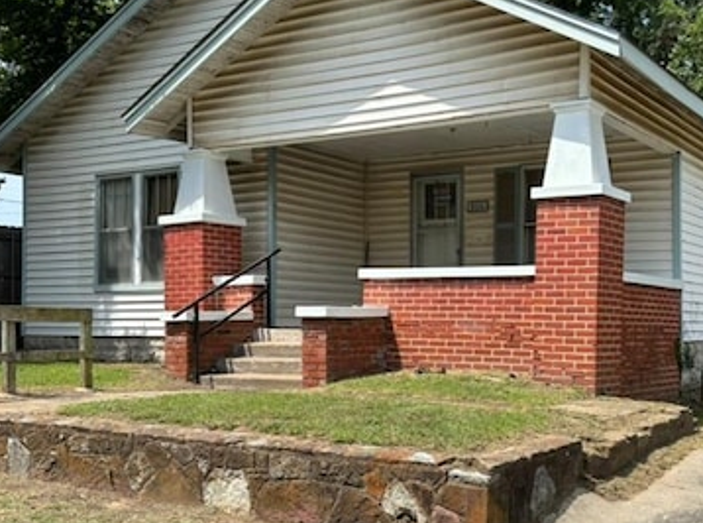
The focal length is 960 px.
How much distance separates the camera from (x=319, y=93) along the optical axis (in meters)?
11.1

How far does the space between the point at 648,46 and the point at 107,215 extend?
2336 centimetres

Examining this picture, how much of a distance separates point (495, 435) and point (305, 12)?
259 inches

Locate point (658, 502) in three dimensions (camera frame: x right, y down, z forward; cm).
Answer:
(199, 156, 603)

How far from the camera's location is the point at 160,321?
585 inches

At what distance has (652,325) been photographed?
1021 centimetres

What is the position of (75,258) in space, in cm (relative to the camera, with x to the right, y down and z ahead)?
(-439, -3, 1610)

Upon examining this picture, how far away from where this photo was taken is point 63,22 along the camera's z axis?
22.0 m

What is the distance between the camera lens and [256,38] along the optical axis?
37.8 feet

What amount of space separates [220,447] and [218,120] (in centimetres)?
669

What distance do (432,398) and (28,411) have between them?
3211mm

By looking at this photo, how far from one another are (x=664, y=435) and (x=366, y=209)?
7.53m

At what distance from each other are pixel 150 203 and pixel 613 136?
730 centimetres

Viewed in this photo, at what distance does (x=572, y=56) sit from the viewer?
927 cm

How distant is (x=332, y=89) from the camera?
10988mm

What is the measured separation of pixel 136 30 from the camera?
15406 mm

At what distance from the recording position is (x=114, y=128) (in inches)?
614

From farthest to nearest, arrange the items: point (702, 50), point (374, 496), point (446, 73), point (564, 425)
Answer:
point (702, 50) → point (446, 73) → point (564, 425) → point (374, 496)

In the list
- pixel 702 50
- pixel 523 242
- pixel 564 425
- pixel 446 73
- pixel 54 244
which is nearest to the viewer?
pixel 564 425

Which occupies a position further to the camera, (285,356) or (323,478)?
(285,356)

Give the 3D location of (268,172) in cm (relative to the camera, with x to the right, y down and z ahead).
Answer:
(-108, -117, 1298)

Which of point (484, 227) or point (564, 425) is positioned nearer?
point (564, 425)
